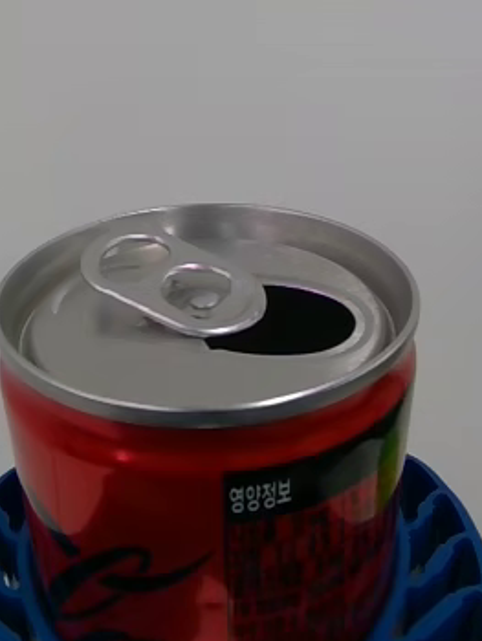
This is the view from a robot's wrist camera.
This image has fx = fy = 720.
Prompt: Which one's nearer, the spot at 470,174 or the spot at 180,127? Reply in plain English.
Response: The spot at 180,127 is the nearer one.

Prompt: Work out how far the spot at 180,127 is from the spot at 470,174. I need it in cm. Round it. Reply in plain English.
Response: Roughly 15 centimetres in a straight line.

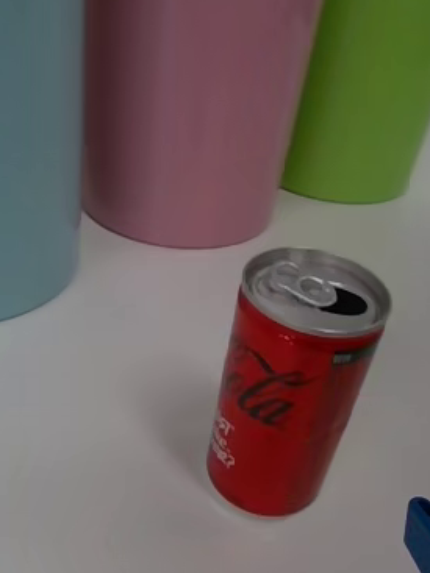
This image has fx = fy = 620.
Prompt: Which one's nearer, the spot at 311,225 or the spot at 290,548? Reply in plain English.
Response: The spot at 290,548 is the nearer one.

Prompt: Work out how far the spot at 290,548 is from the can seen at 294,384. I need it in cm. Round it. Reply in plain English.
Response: Roughly 8 centimetres in a straight line.

